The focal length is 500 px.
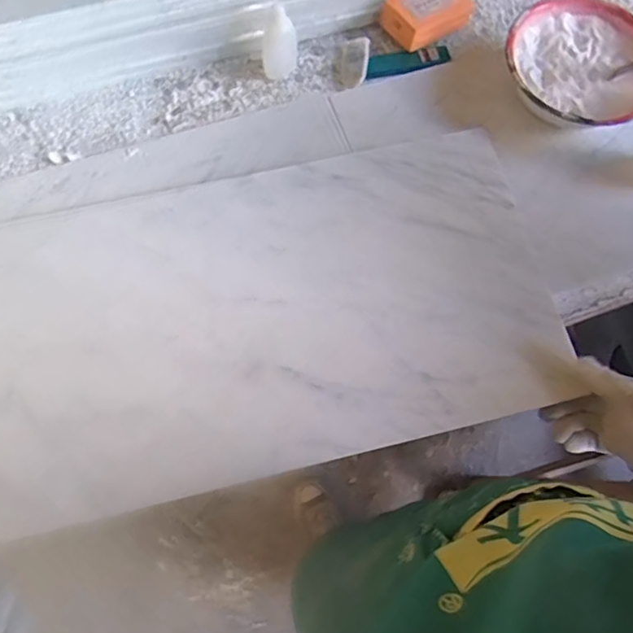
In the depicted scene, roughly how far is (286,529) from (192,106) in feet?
2.987

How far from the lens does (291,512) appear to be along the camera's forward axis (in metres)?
1.119

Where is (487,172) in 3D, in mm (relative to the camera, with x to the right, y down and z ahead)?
(181, -151, 545)

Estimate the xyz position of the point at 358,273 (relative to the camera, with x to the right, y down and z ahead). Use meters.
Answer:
(0.042, -0.041, 0.503)

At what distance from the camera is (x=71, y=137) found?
55.7 centimetres

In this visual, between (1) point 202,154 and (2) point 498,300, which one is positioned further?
(1) point 202,154

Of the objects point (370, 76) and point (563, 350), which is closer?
point (563, 350)

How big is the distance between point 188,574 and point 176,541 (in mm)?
81

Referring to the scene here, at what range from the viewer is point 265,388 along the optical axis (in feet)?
1.507

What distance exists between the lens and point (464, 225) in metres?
0.520

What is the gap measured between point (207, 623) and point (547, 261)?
1.056 meters

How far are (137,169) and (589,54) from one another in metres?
0.515

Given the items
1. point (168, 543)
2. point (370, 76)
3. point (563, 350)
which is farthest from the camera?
point (168, 543)

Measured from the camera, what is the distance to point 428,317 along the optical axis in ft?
1.605

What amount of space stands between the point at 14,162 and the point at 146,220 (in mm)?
179

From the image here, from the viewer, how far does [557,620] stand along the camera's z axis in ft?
0.674

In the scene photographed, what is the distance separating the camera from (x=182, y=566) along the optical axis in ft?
3.607

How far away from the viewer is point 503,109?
58.1cm

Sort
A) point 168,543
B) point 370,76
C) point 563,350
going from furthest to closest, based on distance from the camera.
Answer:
1. point 168,543
2. point 370,76
3. point 563,350

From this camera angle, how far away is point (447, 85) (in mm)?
586

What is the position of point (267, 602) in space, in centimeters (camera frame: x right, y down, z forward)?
(-11.4, 66.0, 109.7)

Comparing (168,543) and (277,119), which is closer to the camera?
(277,119)

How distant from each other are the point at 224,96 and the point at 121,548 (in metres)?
0.995
